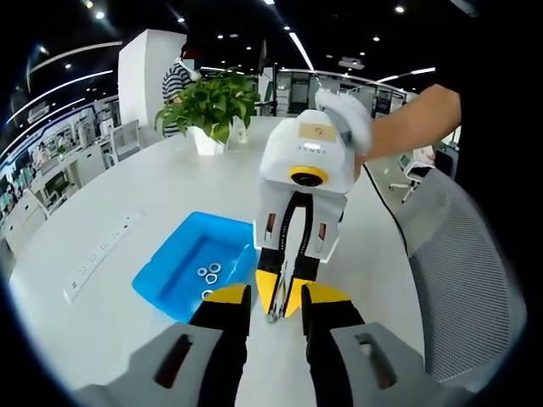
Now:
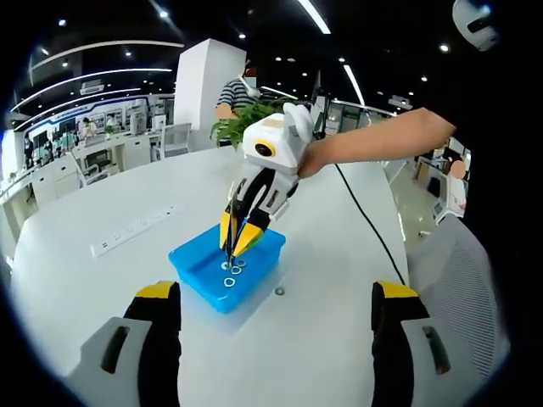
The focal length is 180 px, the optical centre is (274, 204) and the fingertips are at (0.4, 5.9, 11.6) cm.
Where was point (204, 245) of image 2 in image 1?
[167, 259]
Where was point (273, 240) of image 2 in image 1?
[243, 232]
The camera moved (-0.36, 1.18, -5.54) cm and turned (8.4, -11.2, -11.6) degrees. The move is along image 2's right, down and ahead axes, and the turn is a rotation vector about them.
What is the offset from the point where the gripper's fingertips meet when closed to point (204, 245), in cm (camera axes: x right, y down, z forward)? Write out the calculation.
Match in image 1: (167, 259)
Lens distortion: noticeable, but triangulation still works here
Without the rotation = (167, 259) rotated by (-8.4, 11.2, 11.6) degrees = (196, 264)
Parallax in y = 264 - 245 = 19 px
Pixels from centre = 264 - 204 = 60 px
Depth = (focal length × move down - pixels from centre × move ahead) / parallax = (180 × 1.18 - 60 × (-5.54)) / 19 = (212.4 - (-332.4)) / 19 = 544.8 / 19 = 28.7 cm
Right of the camera ≈ -12.2 cm
Down from the camera ≈ 7.1 cm
From the fingertips = (right, down, depth) - fingertips = (-12.2, 7.1, 28.7) - (0.4, 5.9, 11.6) = (-12.6, 1.2, 17.1) cm
If I closed now, would that point be between the fingertips? no
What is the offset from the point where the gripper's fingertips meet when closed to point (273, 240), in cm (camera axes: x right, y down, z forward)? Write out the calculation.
Match in image 1: (243, 232)
Lens distortion: small
Without the rotation = (243, 232) rotated by (-8.4, 11.2, 11.6) degrees = (270, 256)
Parallax in y = 256 - 240 = 16 px
Pixels from centre = 256 - 204 = 52 px
Depth = (focal length × move down - pixels from centre × move ahead) / parallax = (180 × 1.18 - 52 × (-5.54)) / 16 = (212.4 - (-288.08)) / 16 = 500.48 / 16 = 31.3 cm
Right of the camera ≈ -0.2 cm
Down from the camera ≈ 6.4 cm
From the fingertips = (right, down, depth) - fingertips = (-0.2, 6.4, 31.3) - (0.4, 5.9, 11.6) = (-0.6, 0.5, 19.7) cm
If I closed now, would that point be between the fingertips? no
